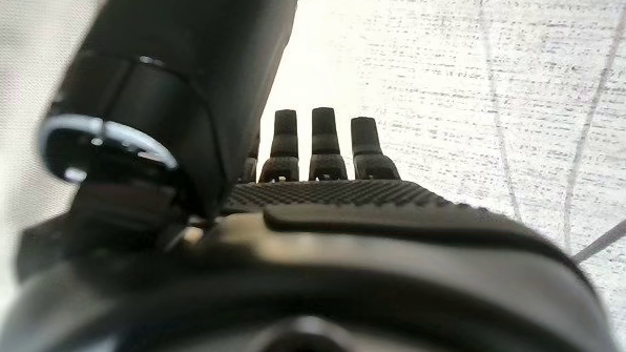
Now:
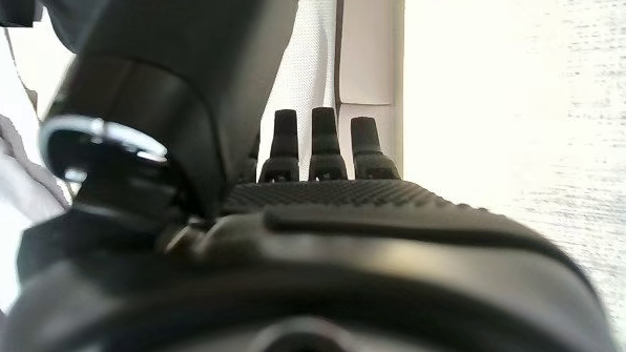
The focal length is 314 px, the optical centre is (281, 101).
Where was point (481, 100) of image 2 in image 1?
[298, 96]
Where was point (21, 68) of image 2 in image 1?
out of view
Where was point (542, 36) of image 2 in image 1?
[345, 47]
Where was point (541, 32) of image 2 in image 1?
[345, 44]
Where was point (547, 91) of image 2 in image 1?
[344, 96]
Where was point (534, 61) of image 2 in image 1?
[337, 68]
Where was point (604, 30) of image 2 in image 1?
[388, 51]
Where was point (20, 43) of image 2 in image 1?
out of view
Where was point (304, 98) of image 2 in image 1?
hidden
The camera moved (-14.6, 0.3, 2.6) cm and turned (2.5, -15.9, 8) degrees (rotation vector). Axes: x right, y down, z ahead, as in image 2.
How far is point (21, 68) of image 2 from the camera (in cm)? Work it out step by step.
In image 1: out of view, so can't triangulate
Estimated depth ~ 55.1 cm
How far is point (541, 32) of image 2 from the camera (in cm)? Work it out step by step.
In image 1: (345, 44)
Lens distortion: small
Corrected for the turn = (345, 44) rotated by (-2.5, 15.9, -8) degrees = (434, 38)
Parallax in x = 434 - 541 = -107 px
Pixels from centre = 434 - 281 = 153 px
Depth = (focal length * move right - pixels from centre * move ahead) / parallax = (314 * (-14.6) - 153 * 2.6) / (-107) = (-4584.4 - 397.8) / (-107) = -4982.2 / (-107) = 46.6 cm
